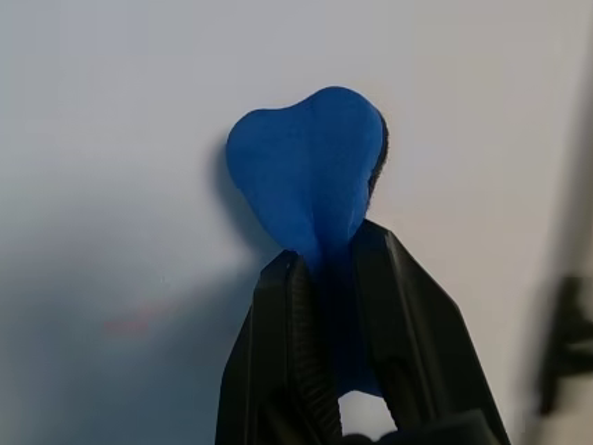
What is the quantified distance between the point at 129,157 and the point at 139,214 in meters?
0.02

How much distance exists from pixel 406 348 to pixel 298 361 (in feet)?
0.06

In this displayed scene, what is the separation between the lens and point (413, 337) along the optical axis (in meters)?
0.09

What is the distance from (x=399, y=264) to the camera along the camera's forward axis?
10.3 centimetres

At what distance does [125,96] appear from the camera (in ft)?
0.51

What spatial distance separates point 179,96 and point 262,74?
0.97 inches

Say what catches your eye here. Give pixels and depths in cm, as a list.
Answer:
- eraser [305, 162]: 13.1 cm

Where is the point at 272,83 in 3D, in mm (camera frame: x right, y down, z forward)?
(-7, -39, 153)

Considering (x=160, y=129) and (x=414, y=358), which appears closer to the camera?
(x=414, y=358)

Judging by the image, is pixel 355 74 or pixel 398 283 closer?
pixel 398 283

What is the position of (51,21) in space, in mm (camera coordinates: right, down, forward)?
(-70, -58, 156)

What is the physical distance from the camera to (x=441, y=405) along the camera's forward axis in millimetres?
75

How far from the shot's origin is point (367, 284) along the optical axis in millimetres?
100

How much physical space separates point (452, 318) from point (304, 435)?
32mm

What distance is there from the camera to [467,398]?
7.7cm

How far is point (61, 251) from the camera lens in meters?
0.16

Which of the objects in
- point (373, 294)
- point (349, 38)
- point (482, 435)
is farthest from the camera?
point (349, 38)

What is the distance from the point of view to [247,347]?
0.319 ft
